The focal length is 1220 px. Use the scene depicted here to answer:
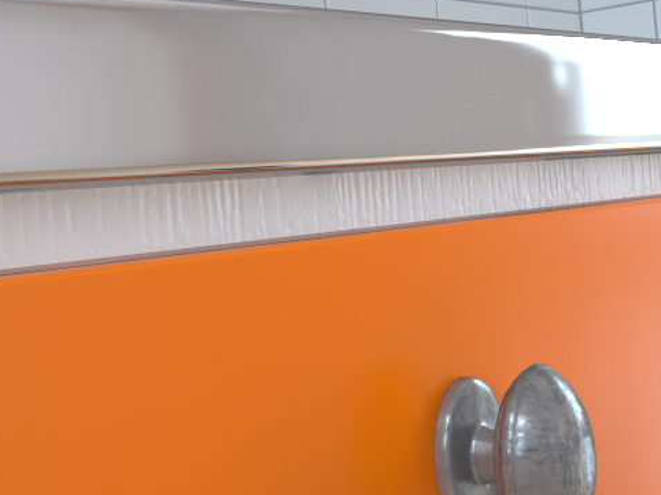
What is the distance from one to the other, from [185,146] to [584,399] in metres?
0.14

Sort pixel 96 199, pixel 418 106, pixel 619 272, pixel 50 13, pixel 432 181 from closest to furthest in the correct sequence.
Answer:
pixel 50 13 < pixel 96 199 < pixel 418 106 < pixel 432 181 < pixel 619 272

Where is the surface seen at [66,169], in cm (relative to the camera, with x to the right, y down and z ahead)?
(-4, -1, 20)

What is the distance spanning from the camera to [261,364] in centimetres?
23

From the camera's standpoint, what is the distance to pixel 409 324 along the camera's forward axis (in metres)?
0.26

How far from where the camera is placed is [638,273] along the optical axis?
1.10ft

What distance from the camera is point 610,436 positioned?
1.05 feet

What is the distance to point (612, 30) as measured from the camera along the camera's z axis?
1.56 metres

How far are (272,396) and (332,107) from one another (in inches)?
2.3

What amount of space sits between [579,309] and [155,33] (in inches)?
5.8

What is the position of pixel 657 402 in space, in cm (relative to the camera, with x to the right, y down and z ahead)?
(9, 4, 34)

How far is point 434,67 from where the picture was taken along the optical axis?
27cm

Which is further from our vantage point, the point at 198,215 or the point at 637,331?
the point at 637,331

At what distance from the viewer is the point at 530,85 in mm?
299

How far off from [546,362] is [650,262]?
0.20 ft

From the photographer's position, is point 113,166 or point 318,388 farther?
point 318,388

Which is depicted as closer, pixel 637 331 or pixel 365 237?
pixel 365 237

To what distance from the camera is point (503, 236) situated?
29 centimetres

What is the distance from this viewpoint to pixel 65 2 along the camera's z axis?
20cm

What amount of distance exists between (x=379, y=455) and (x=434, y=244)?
0.16ft

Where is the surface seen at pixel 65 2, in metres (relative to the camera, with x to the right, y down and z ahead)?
(-0.04, -0.04, 0.20)

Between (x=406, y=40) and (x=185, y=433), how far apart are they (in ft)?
0.33

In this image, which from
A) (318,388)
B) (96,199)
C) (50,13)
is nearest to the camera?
(50,13)
